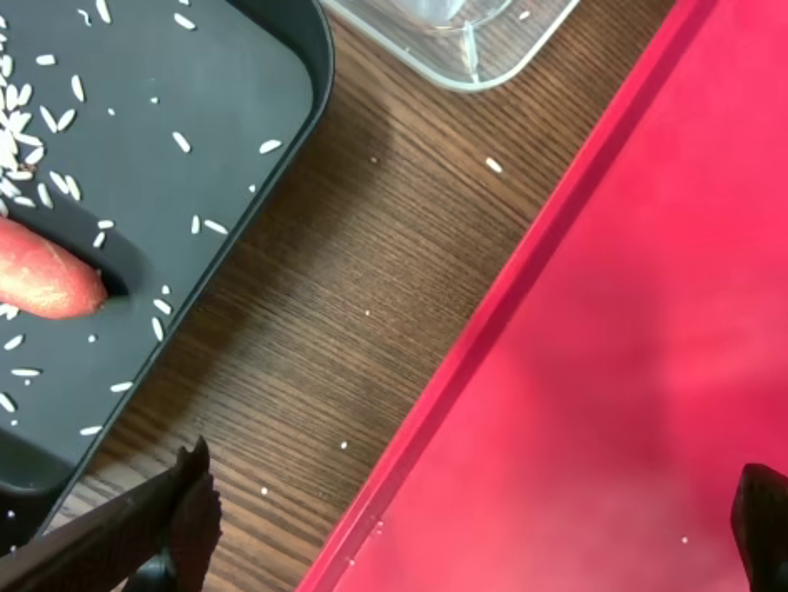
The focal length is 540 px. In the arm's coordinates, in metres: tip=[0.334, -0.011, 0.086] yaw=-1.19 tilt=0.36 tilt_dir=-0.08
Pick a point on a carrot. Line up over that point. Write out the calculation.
Carrot: pixel (9, 265)
Going straight down, the gripper lands at: (428, 360)
Gap right in the picture ≈ -0.114 m
Gap up in the picture ≈ 0.035 m
Picture right, in the arm's axes = (cos(yaw), sin(yaw)) = (cos(-1.19), sin(-1.19)) = (0.372, -0.928)
Picture up, in the arm's axes = (-sin(yaw), cos(yaw)) = (0.928, 0.372)
Move = gap right × picture right + gap up × picture up = -0.114 × (0.372, -0.928) + 0.035 × (0.928, 0.372) = (-0.010, 0.119) m
Goal = tip + move = (0.334, -0.011) + (-0.010, 0.119) = (0.324, 0.108) m
Length of the move = √((-0.010)² + 0.119²) = 0.119 m
Lined up to begin with (within 0.02 m)? 0.119 ≥ 0.02, so no
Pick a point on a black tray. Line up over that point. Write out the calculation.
Black tray: pixel (209, 149)
Going straight down, the gripper lands at: (428, 360)
Gap right in the picture ≈ -0.067 m
Gap up in the picture ≈ 0.069 m
Picture right, in the arm's axes = (cos(yaw), sin(yaw)) = (cos(-1.19), sin(-1.19)) = (0.372, -0.928)
Picture up, in the arm's axes = (-sin(yaw), cos(yaw)) = (0.928, 0.372)
Move = gap right × picture right + gap up × picture up = -0.067 × (0.372, -0.928) + 0.069 × (0.928, 0.372) = (0.039, 0.088) m
Goal = tip + move = (0.334, -0.011) + (0.039, 0.088) = (0.373, 0.077) m
Length of the move = √(0.039² + 0.088²) = 0.096 m
Lined up to begin with (within 0.02 m)? 0.096 ≥ 0.02, so no
